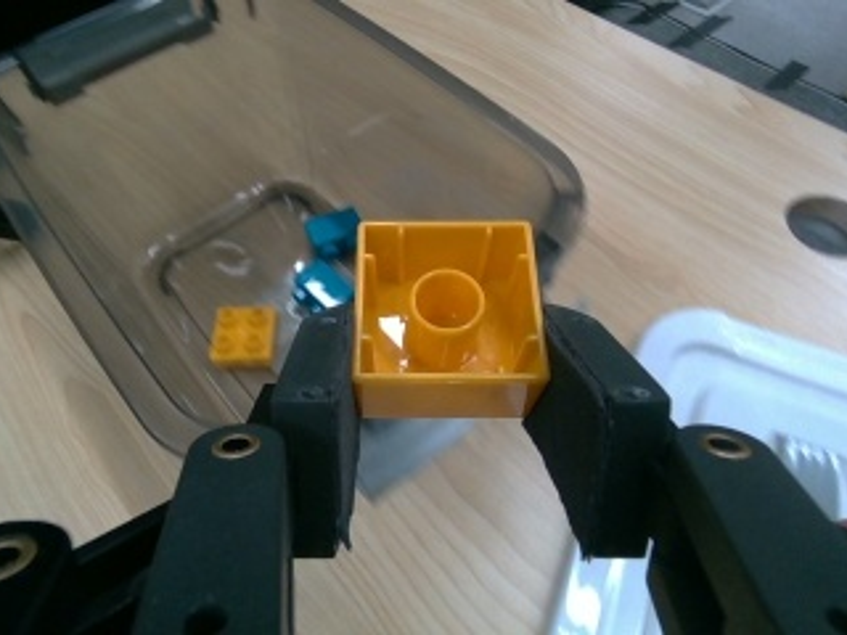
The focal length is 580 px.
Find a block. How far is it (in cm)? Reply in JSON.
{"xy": [242, 342], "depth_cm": 30.1}
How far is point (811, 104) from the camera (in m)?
1.338
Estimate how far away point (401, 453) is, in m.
0.161
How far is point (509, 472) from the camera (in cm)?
27.3
